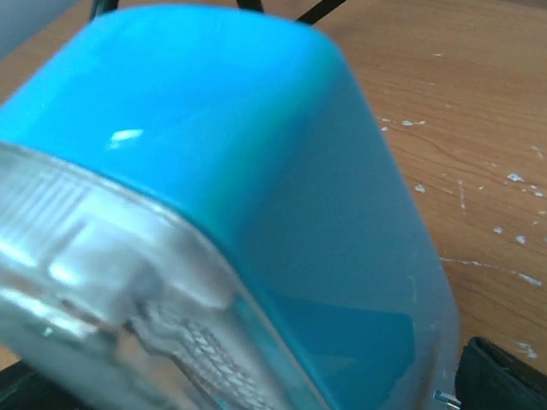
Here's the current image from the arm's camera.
Prompt: Tell me the distance from the viewpoint to pixel <514, 88>.
Response: 28.1cm

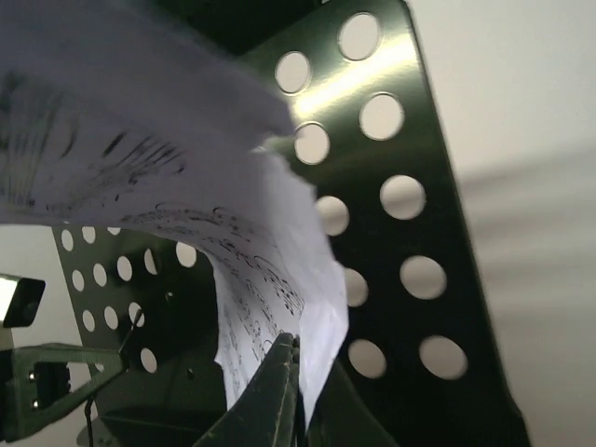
Prompt: Tell me the distance from the viewpoint to pixel <312, 111>.
Response: 20.8cm

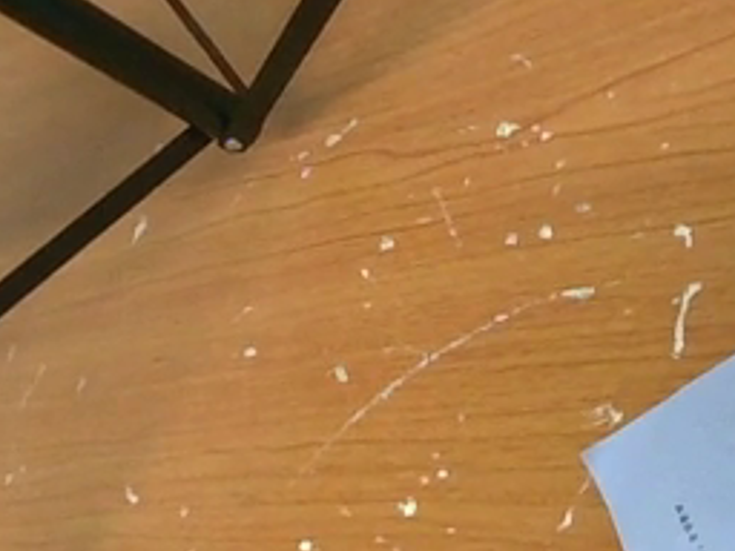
Prompt: Tell me the distance from the viewpoint to pixel <308, 228>.
Response: 41.3cm

